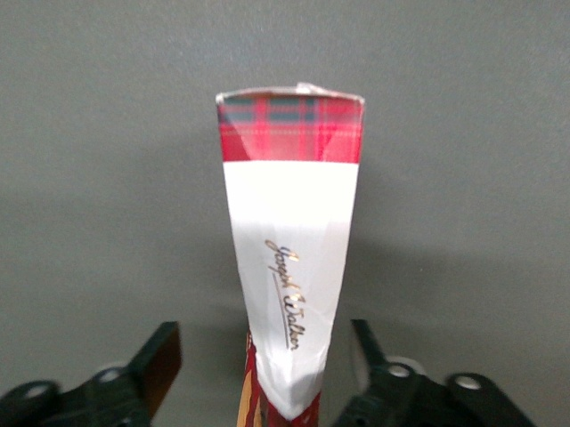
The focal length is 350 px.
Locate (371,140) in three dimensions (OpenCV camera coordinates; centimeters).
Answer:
(4.7, -4.3, 19.1)

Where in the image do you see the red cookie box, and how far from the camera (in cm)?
(290,240), 9.4 cm

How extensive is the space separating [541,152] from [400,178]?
7.8 cm

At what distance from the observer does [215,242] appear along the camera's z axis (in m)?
0.205

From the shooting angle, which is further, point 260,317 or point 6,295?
point 6,295

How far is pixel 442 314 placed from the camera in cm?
21.0

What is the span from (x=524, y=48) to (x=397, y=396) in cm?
18.7

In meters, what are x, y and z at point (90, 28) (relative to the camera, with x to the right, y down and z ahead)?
(-0.105, -0.102, 0.183)

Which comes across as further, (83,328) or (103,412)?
(83,328)

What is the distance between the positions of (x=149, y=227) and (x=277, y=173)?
0.456 feet

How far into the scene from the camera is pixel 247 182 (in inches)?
3.70

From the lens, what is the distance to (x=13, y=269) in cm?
21.2

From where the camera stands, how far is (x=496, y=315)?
210mm

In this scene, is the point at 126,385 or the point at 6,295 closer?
the point at 126,385

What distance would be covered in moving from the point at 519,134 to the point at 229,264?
0.179 m

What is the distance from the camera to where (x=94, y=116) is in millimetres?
192

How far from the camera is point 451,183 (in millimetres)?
194

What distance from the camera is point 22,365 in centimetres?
22.5
